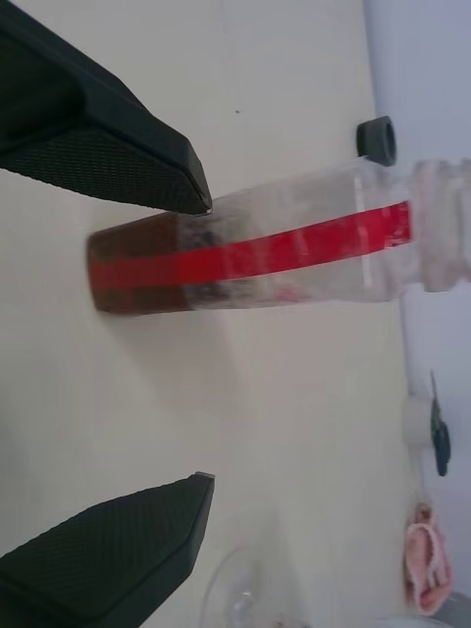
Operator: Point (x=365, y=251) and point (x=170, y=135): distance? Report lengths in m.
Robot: 0.073
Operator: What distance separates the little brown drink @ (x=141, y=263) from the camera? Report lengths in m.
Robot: 0.162
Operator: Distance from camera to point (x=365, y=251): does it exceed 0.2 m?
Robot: No
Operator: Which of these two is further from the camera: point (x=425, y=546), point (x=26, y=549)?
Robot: point (x=425, y=546)
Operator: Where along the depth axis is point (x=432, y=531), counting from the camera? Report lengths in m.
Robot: 0.629
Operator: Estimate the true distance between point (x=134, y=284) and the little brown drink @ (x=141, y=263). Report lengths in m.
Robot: 0.010
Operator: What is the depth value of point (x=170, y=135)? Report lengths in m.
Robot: 0.072
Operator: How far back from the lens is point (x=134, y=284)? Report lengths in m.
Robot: 0.167
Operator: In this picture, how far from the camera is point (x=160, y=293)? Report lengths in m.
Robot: 0.163
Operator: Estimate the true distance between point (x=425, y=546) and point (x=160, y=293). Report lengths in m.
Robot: 0.700
